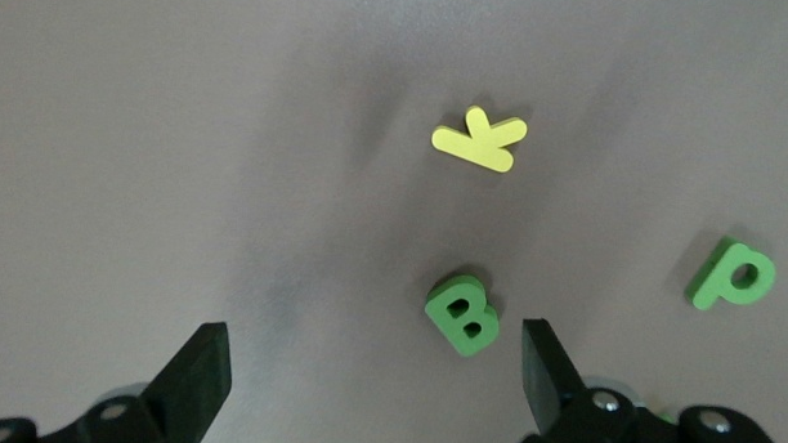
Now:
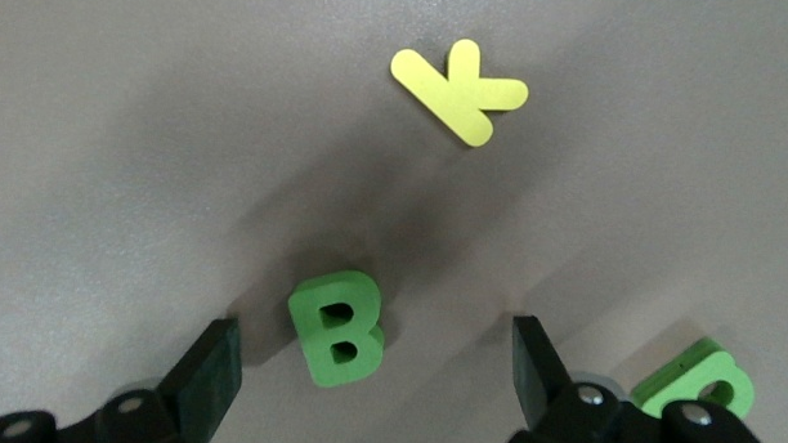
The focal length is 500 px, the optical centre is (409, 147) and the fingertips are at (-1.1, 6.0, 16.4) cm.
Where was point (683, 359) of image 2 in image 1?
[712, 258]
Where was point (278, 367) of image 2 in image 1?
[435, 352]
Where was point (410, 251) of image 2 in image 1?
[491, 251]
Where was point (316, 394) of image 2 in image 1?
[466, 362]
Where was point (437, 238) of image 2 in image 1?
[506, 236]
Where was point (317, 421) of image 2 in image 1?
[473, 380]
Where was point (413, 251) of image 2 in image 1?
[493, 250]
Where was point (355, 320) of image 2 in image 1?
[471, 307]
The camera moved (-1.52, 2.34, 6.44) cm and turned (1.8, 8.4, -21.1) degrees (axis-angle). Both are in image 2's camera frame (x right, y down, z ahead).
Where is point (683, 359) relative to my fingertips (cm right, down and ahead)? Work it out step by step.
Same point in image 1: (712, 258)
Lens distortion: small
With the camera's turn undone = (712, 258) rotated by (-1.8, -8.4, 21.1) degrees = (565, 350)
Parallax in x = 565 - 683 = -118 px
Pixels from centre = 565 - 409 = 156 px
Depth = (focal length × move right - pixels from centre × move ahead) / parallax = (500 × (-1.52) - 156 × 6.44) / (-118) = (-760 - 1004.64) / (-118) = -1764.64 / (-118) = 15.0 cm
Right of the camera ≈ 8.4 cm
Down from the camera ≈ 6.4 cm
Offset = (right, down, depth) - fingertips = (8.4, 6.4, 15.0) - (-1.1, 6.0, 16.4) = (9.5, 0.4, -1.4) cm
Between the fingers? no
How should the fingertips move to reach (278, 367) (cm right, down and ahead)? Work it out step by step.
Same point in image 1: (435, 352)
Lens distortion: small, but the parallax is too slight for a reliable depth
Depth by eye ≈ 15.0 cm
Right of the camera = (x - centre x) × depth / focal length = (278 - 409) × 15.0 / 500 = -3.9 cm
Down from the camera = (y - centre y) × depth / focal length = (367 - 147) × 15.0 / 500 = 6.6 cm
Offset = (right, down, depth) - fingertips = (-3.9, 6.6, 15.0) - (-1.1, 6.0, 16.4) = (-2.8, 0.6, -1.4) cm
Between the fingers? maybe
